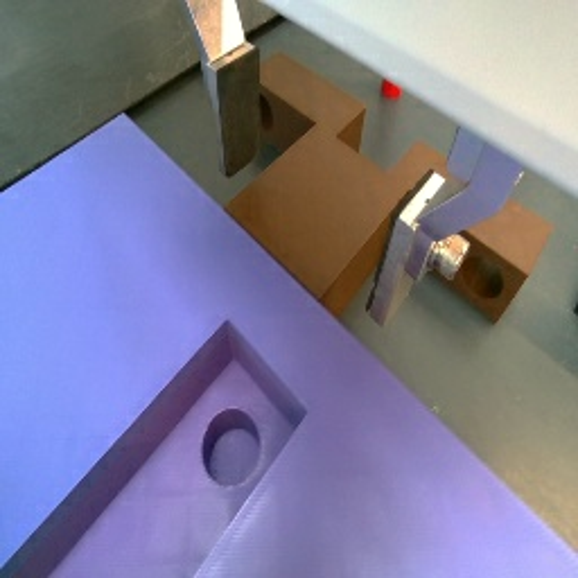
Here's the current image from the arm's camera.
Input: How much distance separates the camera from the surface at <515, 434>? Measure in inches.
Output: approx. 5.9 inches
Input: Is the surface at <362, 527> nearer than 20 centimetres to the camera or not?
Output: yes
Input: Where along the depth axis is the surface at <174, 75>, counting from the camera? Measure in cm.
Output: approx. 26.2 centimetres
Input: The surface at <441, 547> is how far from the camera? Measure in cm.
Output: approx. 8.3 centimetres
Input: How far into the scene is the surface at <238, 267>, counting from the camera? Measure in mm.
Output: approx. 121 millimetres
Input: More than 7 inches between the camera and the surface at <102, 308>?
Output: no
